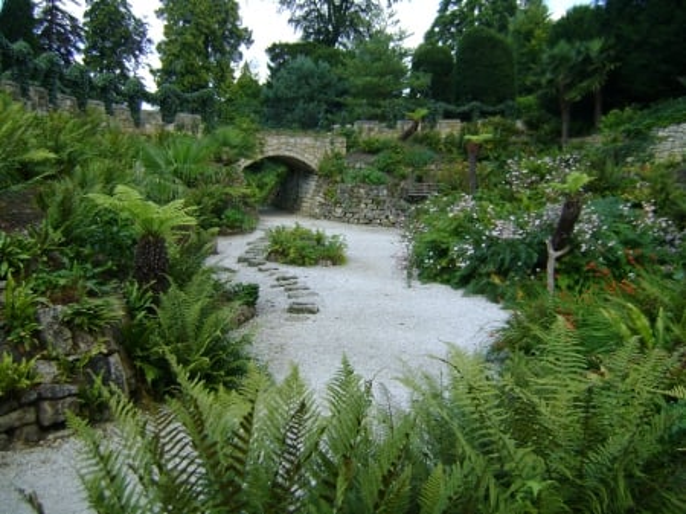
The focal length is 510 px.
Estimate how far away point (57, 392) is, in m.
3.477
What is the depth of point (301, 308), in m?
6.543
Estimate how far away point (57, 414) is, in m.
3.467
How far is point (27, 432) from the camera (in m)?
3.357
